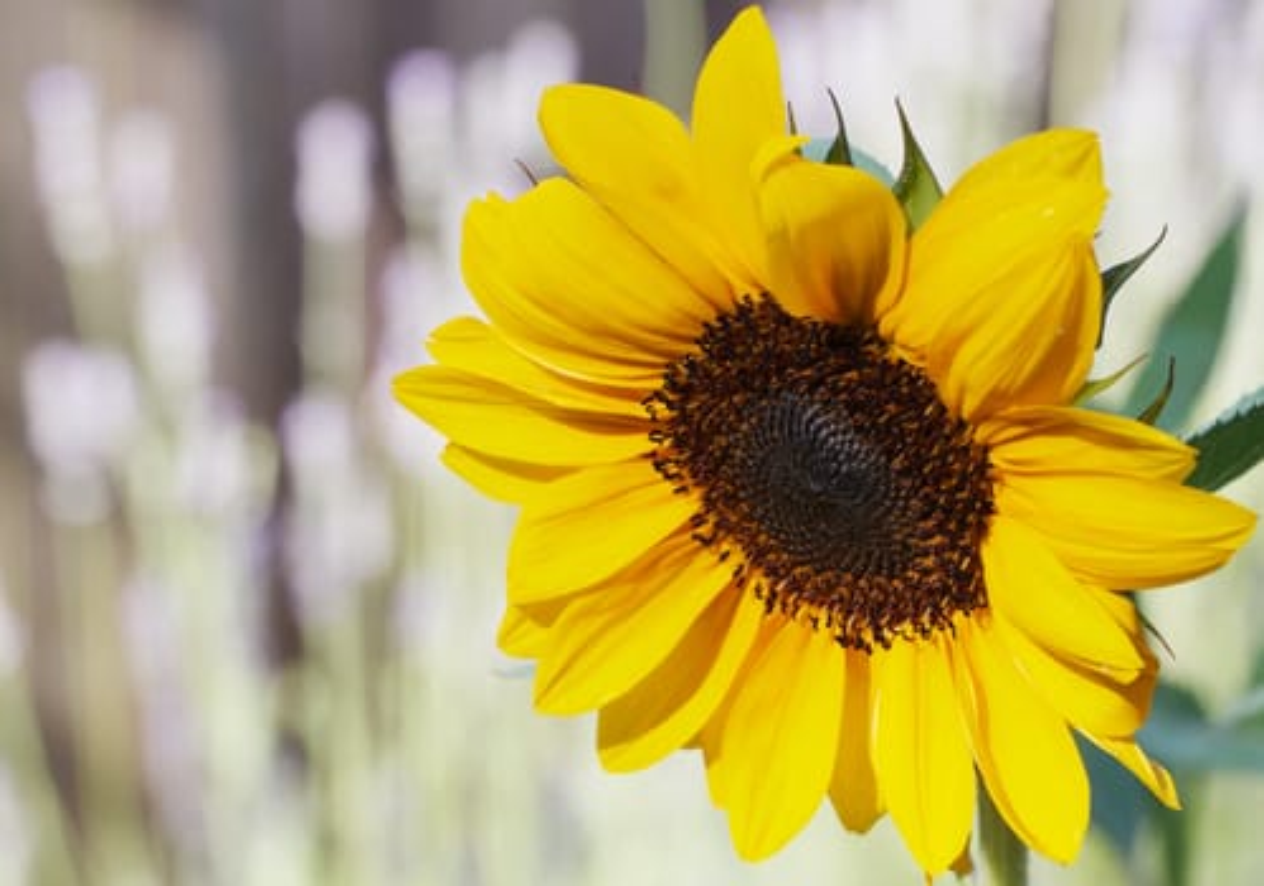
Give me the width of the dark brown disc floret, please. Measure in centimetres. Answer in JSON.
Answer: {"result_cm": 7.1}
Please estimate how far the dark brown disc floret at (827, 474) lies from the green leaf at (1194, 327). Measure in centimetres. Answer in JSON.
Answer: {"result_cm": 7.8}
So how far away from us is the green leaf at (1194, 327) in this picture (centimetres)? Answer in JSON.
Answer: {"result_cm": 55.6}
